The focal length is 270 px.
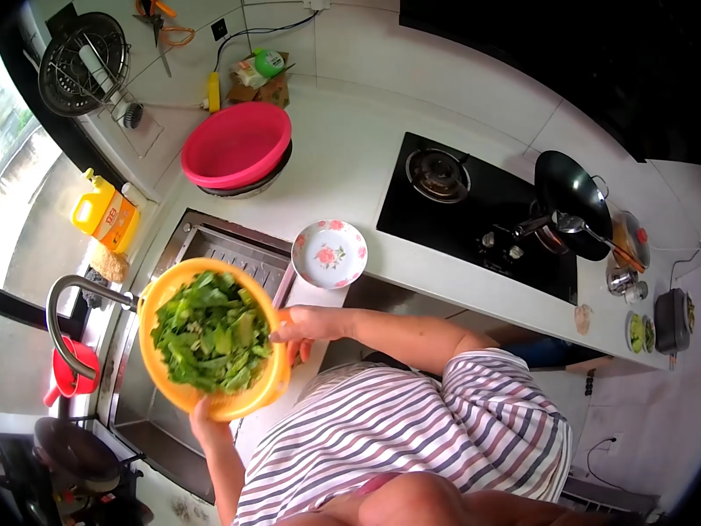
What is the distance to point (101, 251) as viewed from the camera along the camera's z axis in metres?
0.541

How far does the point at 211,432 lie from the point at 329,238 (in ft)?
1.646

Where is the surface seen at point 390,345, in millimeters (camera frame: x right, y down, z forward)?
(61, 123, 388)

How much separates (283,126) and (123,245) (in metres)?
0.589

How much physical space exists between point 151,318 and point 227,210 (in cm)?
41.2

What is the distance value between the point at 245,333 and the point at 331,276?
0.257 metres

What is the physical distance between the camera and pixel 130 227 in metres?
0.602

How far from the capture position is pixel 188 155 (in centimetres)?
61.1

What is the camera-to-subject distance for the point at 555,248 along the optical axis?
710 mm

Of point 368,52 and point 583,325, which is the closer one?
point 583,325

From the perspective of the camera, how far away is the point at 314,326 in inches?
14.88

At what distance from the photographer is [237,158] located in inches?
23.20

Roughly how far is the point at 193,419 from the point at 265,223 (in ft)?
1.673

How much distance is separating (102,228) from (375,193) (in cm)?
79.8

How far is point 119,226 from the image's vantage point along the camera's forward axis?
54.4 centimetres

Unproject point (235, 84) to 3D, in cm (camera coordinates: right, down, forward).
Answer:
(-38.9, -61.0, 70.8)

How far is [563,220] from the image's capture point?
2.231ft

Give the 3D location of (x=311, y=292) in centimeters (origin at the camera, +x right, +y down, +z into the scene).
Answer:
(-8.9, 6.8, 61.2)

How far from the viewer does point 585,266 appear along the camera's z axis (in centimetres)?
68.4
